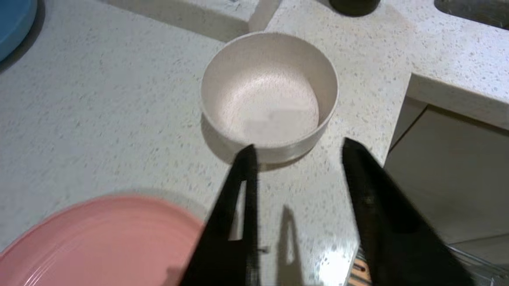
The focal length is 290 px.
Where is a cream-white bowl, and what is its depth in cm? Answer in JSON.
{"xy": [269, 94], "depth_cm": 26.7}
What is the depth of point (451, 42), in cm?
28.7
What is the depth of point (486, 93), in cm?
27.0
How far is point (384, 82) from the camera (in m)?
0.275
